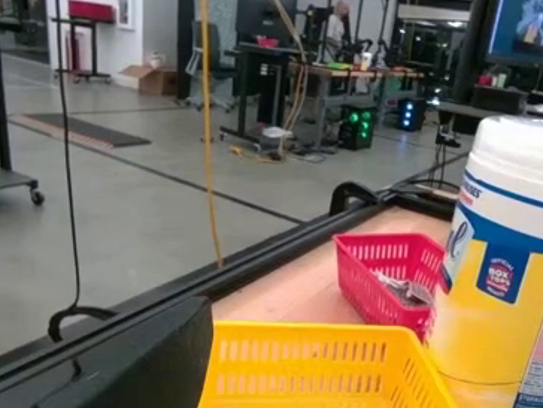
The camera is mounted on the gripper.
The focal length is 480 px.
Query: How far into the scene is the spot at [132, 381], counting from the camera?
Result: 7.5 cm
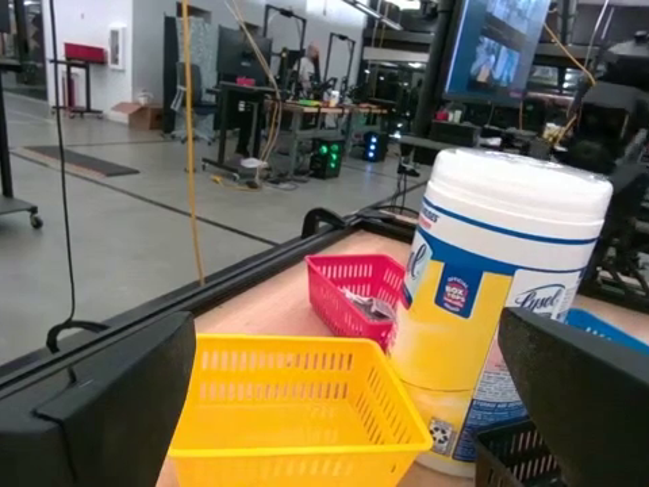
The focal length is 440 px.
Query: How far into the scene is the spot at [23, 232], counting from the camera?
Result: 219.5 cm
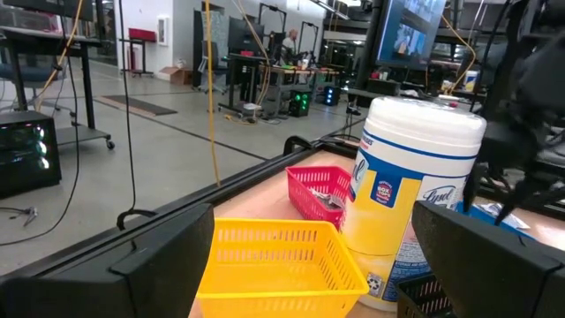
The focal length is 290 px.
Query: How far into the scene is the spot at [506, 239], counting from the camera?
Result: 7.1 cm
